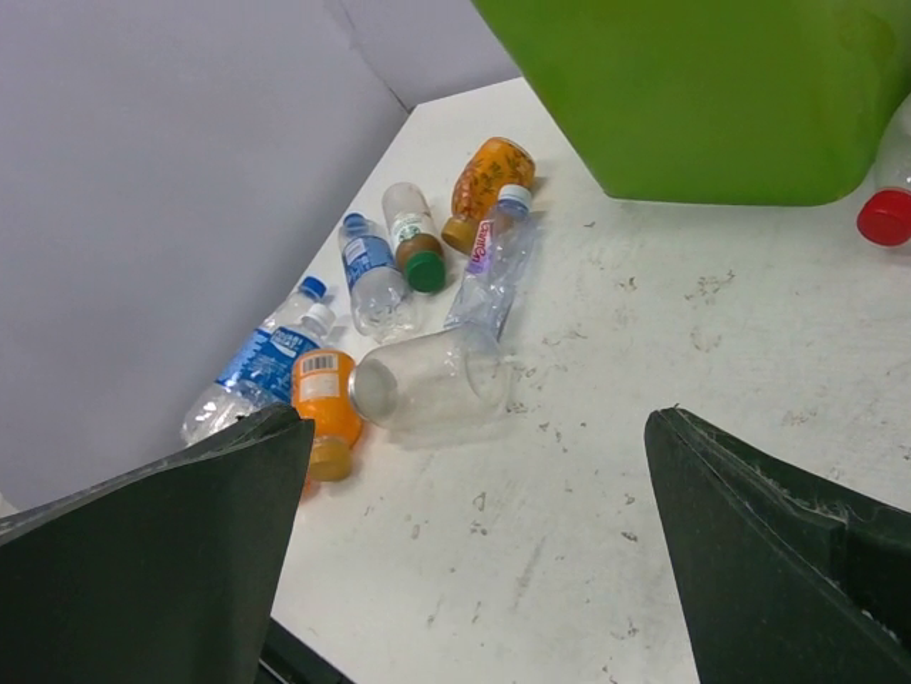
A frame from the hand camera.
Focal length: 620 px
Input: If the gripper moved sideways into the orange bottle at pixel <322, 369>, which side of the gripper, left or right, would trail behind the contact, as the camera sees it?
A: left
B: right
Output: B
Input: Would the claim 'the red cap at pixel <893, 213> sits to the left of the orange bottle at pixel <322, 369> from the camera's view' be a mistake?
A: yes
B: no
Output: A
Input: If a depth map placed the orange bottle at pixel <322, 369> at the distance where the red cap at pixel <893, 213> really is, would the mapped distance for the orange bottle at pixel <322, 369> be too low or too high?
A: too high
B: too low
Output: B
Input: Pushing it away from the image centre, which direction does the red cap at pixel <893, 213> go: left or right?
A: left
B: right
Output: B
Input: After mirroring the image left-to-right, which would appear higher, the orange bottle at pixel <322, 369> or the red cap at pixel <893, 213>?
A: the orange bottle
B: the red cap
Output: B
